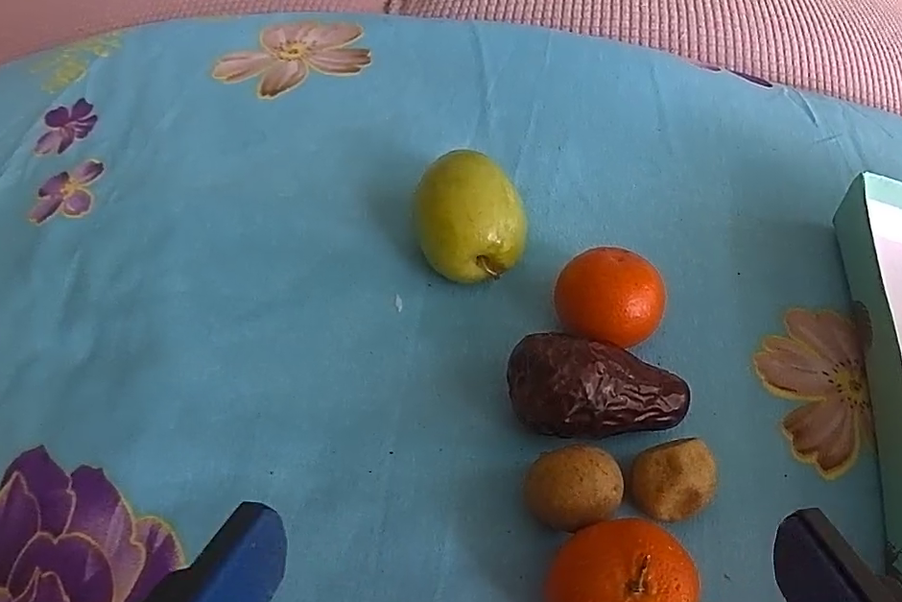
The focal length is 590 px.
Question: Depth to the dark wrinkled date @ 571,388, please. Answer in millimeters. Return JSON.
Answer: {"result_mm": 158}

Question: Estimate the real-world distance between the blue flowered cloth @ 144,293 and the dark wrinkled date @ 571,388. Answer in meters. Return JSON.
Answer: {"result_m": 0.161}

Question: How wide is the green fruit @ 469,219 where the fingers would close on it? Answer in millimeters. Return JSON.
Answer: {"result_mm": 37}

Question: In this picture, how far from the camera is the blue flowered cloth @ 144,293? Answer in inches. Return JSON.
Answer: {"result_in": 7.4}

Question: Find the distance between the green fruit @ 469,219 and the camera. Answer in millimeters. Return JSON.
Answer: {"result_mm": 188}

